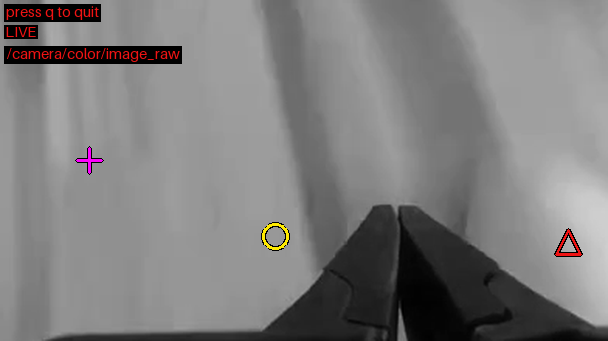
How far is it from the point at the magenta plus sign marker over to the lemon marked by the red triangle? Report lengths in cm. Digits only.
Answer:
16.9
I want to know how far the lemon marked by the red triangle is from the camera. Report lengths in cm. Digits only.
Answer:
14.8
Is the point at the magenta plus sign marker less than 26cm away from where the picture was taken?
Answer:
yes
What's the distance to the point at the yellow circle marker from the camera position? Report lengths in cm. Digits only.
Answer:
18.8
